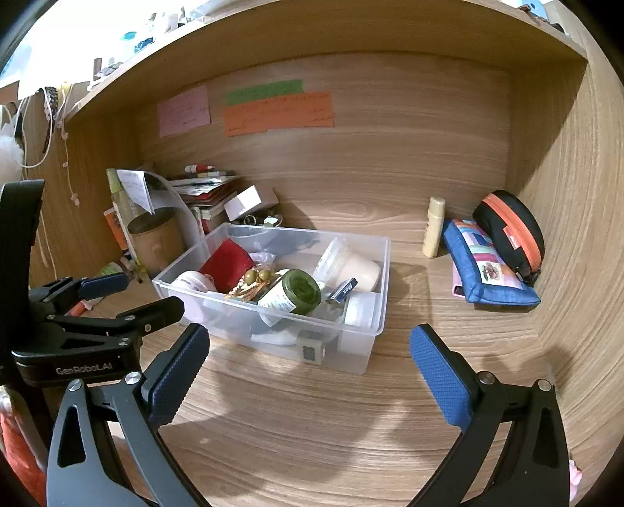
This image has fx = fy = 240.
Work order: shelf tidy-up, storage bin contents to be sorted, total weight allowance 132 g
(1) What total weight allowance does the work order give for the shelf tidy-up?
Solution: 132 g
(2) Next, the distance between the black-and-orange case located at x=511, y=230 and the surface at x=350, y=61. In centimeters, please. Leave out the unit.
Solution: 33.9
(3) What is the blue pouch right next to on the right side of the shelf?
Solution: a black-and-orange case
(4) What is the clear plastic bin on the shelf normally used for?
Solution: storing small items
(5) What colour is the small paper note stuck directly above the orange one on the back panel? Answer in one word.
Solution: green
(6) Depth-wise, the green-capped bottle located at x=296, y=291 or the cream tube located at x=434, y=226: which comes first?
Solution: green-capped bottle
